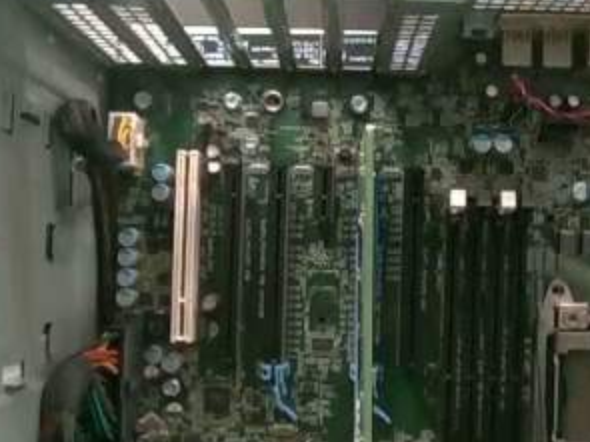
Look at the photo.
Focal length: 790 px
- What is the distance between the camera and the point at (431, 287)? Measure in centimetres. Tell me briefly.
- That's 36 centimetres.
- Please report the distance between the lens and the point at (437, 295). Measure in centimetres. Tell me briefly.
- The point at (437, 295) sits about 36 centimetres away.
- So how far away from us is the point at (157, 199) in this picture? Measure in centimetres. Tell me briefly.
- That's 36 centimetres.
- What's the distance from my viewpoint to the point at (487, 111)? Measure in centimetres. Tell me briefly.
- Roughly 36 centimetres.
